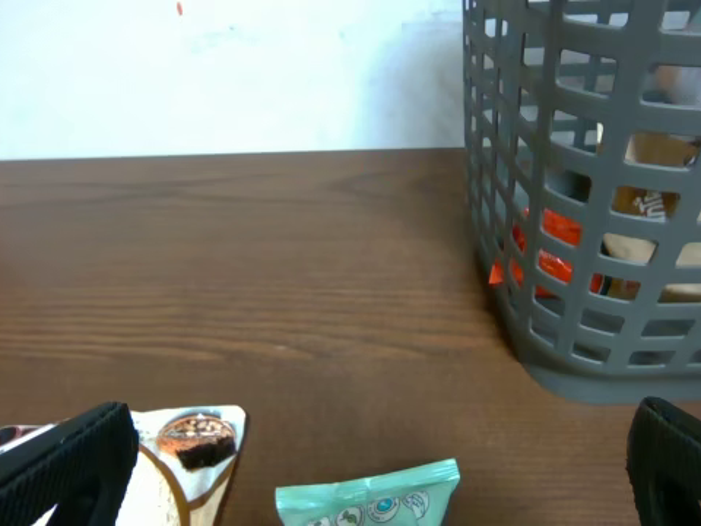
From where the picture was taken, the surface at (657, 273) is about 8 inches away.
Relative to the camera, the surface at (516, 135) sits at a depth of 9 inches.
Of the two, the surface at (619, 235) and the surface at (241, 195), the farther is the surface at (241, 195).
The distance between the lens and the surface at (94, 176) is 22 inches.
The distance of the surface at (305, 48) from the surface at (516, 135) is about 15 inches.
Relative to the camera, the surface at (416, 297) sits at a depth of 14 inches.
